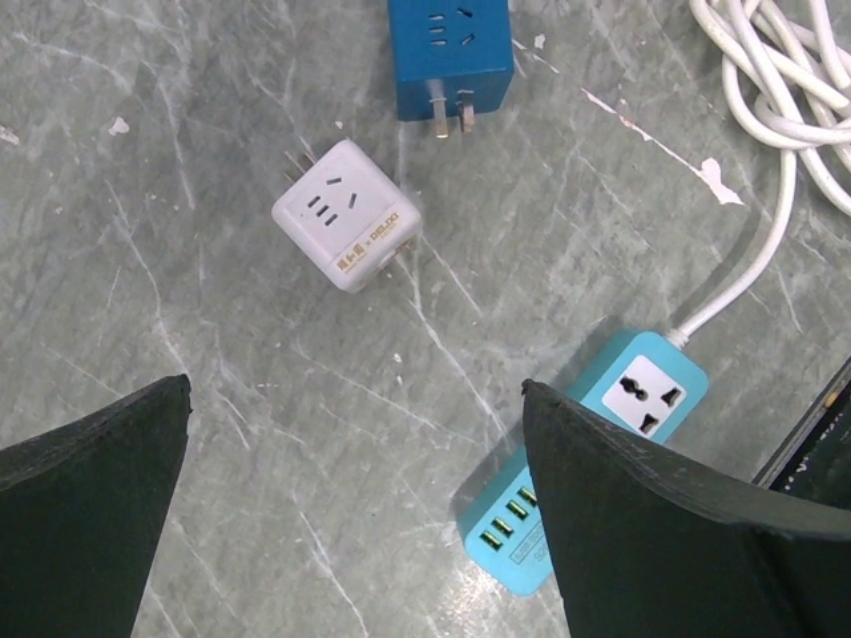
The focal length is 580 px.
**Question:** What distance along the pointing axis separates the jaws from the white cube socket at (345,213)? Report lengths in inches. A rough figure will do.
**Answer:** 6 in.

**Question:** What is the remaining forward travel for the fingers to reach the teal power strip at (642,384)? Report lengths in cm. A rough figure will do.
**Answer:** 9 cm.

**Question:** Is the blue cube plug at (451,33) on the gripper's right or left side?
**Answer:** Right.

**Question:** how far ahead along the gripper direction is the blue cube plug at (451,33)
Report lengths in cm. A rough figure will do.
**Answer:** 21 cm.

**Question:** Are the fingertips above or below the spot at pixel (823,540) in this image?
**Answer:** Above.

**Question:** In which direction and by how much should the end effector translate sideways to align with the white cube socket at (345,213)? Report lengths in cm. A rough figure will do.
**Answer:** 1 cm to the left.

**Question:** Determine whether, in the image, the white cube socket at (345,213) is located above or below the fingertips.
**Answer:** Above.

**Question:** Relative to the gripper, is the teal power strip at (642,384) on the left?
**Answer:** No.

